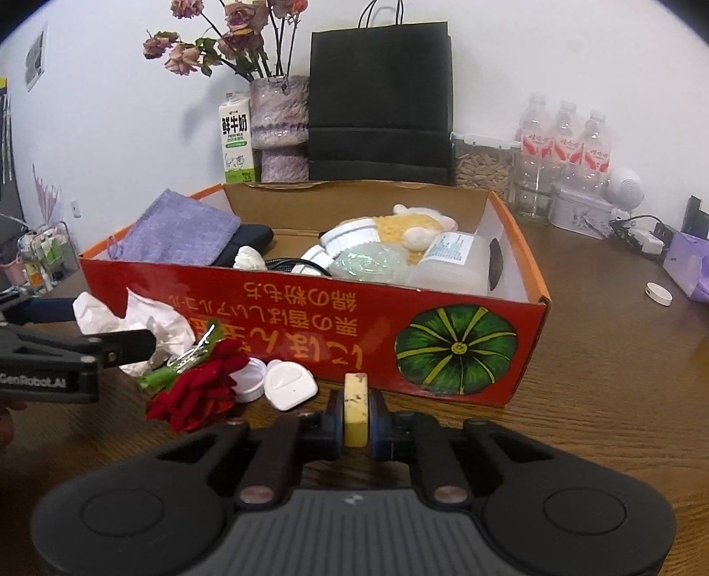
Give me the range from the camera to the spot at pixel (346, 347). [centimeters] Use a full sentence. The camera is separated from the spot at pixel (346, 347) by 17.0cm.
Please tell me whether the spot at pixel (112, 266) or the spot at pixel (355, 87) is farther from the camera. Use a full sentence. Between the spot at pixel (112, 266) and the spot at pixel (355, 87), the more distant from the lens is the spot at pixel (355, 87).
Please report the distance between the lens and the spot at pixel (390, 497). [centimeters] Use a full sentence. The photo places the spot at pixel (390, 497) at a depth of 5.5cm.
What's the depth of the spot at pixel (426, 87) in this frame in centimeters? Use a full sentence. From the look of it, the spot at pixel (426, 87) is 42.7cm from the camera.
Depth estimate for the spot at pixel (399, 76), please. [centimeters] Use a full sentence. The scene depth at the spot at pixel (399, 76) is 43.2cm.
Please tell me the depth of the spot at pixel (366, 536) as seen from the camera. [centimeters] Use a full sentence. The spot at pixel (366, 536) appears at a camera distance of 4.5cm.
